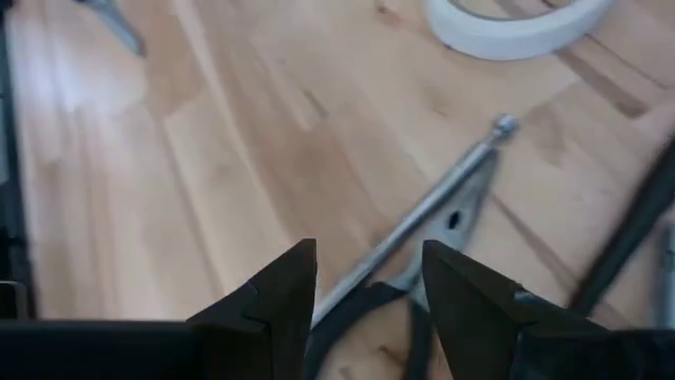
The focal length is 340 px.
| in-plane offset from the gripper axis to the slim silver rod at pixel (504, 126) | 73 millimeters right, 26 millimeters up |
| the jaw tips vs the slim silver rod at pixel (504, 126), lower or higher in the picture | lower |
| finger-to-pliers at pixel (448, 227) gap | 69 millimeters |
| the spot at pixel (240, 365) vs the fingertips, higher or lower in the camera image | lower |
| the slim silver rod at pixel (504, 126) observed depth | 172 millimeters |
